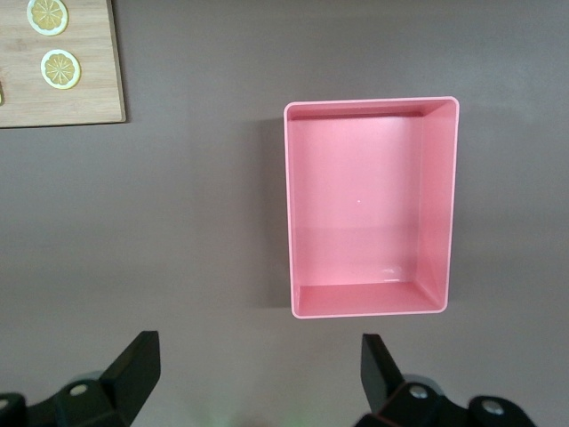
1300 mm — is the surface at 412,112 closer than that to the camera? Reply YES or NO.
YES
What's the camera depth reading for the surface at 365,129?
Roughly 569 mm
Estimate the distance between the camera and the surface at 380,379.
Roughly 119 mm
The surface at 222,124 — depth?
Roughly 569 mm
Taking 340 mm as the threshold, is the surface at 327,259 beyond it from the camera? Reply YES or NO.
YES
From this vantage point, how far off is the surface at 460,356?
Roughly 655 mm
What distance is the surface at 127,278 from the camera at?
Roughly 624 mm
